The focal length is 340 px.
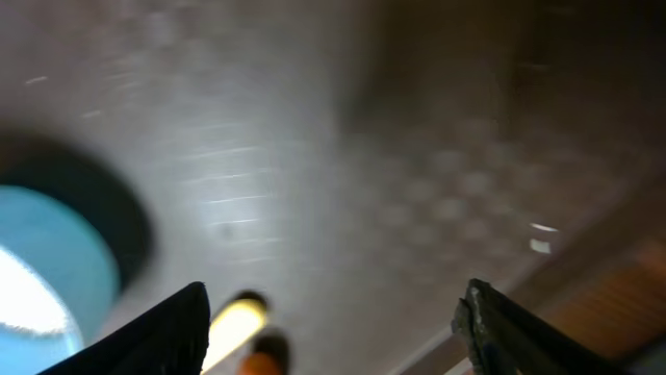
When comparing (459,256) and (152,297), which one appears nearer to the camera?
(459,256)

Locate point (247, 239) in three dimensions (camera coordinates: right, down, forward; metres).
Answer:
(-0.044, 0.028, 0.181)

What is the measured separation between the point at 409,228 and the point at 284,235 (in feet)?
0.212

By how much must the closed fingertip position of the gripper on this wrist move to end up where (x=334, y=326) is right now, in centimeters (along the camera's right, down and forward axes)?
(0.3, 4.9, 10.6)

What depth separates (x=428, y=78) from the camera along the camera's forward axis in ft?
0.464

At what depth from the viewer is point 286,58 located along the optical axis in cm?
14.2

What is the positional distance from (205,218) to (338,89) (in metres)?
0.096

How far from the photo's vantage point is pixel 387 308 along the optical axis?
0.193 meters

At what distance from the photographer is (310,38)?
0.138m

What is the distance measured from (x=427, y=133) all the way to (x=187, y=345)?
121 mm

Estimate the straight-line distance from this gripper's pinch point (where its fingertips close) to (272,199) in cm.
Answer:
8.5

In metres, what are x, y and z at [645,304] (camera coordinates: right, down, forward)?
(0.171, 0.064, 0.182)

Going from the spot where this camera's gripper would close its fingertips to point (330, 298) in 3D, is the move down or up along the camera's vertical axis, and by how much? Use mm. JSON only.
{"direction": "down", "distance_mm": 29}

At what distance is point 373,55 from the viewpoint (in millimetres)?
139

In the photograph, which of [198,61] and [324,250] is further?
[324,250]

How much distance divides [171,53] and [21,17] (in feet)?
0.213

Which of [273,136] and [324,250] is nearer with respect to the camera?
[273,136]

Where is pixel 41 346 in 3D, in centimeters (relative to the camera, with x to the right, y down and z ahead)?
(-17.3, 9.6, 20.1)

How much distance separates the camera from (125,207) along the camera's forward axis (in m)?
0.178

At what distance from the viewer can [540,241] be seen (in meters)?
0.168

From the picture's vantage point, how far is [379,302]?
0.191 metres

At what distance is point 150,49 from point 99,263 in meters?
0.115

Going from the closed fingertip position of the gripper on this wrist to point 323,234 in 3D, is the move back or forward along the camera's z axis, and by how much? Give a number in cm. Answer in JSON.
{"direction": "forward", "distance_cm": 8.1}

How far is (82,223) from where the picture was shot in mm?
183

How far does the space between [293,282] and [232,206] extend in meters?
0.056
